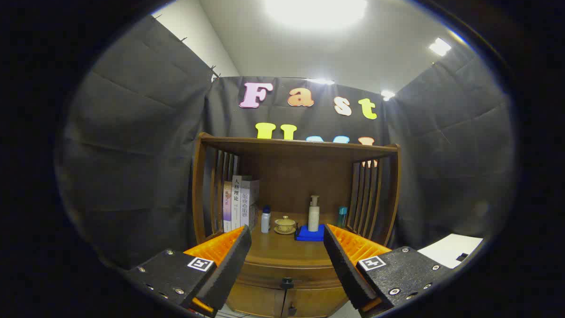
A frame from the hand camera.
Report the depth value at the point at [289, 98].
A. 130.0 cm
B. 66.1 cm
A.
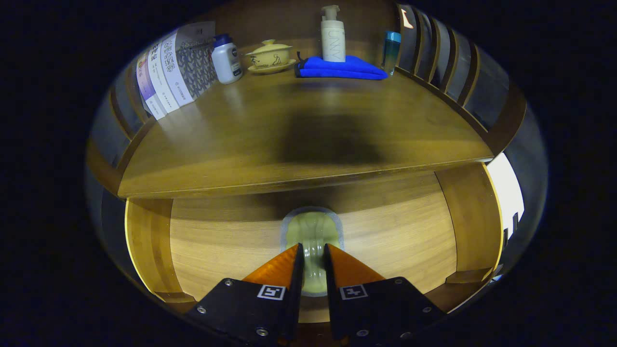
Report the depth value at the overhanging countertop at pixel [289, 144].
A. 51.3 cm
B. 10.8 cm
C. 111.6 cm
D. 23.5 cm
B.
